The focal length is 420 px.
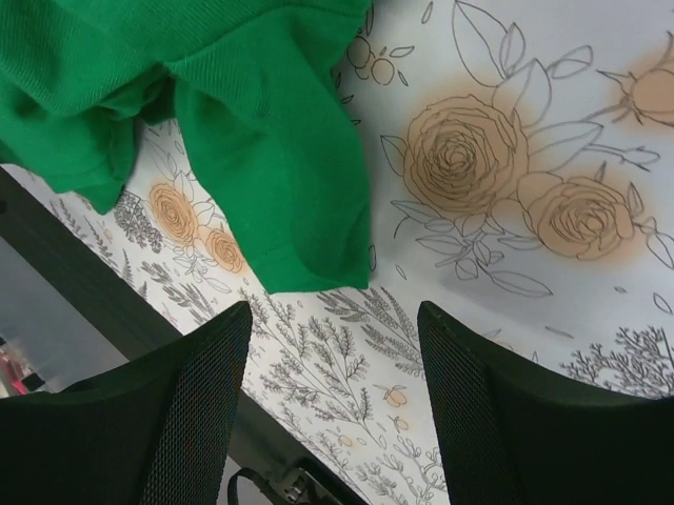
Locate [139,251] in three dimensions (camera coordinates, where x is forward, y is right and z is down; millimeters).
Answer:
(285, -137, -4)

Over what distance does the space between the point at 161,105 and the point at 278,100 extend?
0.12 metres

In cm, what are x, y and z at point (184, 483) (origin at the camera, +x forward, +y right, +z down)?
(8.7, -3.2, 4.8)

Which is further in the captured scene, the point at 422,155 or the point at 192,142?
the point at 192,142

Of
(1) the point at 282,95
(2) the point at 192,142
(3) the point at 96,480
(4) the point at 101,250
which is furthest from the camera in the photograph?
(4) the point at 101,250

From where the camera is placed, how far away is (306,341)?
22.9cm

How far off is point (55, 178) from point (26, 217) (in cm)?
26.6

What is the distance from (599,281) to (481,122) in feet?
0.20

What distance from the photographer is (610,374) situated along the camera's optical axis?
0.466 ft

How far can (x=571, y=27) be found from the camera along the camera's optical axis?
4.07 inches

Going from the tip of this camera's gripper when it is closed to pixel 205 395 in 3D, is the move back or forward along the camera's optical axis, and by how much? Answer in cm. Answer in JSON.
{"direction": "back", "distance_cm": 5.0}

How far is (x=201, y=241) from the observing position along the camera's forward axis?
0.24 m

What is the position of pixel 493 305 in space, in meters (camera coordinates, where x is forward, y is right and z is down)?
(0.154, 0.058, 0.018)

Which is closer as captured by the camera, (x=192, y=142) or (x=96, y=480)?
(x=96, y=480)

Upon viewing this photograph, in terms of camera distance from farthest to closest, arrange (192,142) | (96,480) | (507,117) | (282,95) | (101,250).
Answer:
(101,250) → (192,142) → (507,117) → (282,95) → (96,480)

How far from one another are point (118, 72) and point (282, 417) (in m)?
0.24

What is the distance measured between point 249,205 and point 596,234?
0.14 metres

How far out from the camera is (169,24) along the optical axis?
0.08m

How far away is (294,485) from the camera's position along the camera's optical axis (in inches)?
12.76

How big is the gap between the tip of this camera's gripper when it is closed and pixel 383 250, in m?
0.04

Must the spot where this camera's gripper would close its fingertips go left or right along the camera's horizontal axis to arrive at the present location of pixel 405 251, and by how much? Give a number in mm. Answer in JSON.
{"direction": "right", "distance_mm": 28}

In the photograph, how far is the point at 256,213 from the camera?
0.638 ft

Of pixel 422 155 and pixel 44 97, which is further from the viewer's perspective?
pixel 422 155

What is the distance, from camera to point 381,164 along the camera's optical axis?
0.15 meters

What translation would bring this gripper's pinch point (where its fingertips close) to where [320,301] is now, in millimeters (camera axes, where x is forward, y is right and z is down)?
(57, -7, 3)

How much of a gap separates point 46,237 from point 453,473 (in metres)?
0.40

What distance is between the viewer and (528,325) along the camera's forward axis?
15.0cm
